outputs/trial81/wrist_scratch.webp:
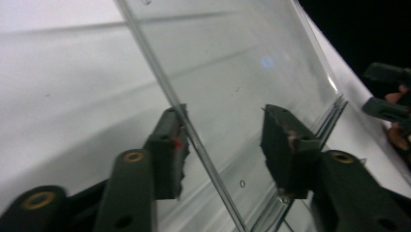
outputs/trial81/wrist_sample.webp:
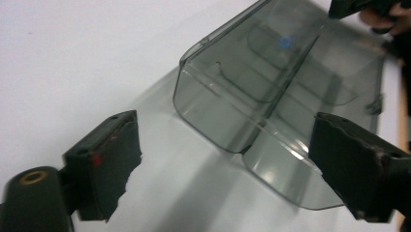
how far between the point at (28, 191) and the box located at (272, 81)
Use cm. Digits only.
19.4
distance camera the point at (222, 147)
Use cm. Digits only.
15.1
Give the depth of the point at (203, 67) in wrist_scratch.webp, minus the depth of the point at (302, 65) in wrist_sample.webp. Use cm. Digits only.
-5.4
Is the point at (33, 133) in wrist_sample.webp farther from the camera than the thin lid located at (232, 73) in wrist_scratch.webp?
nope
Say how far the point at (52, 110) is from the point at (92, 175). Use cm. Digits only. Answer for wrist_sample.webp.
9.7
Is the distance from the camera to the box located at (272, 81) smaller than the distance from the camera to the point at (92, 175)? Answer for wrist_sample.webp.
nope
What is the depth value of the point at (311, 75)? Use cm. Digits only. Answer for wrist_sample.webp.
23.0
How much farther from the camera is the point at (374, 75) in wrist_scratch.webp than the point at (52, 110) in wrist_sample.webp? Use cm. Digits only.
18.1
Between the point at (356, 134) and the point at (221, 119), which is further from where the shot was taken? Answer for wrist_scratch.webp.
point at (356, 134)
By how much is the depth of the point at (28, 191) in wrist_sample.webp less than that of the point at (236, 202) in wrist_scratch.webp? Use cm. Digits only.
6.6
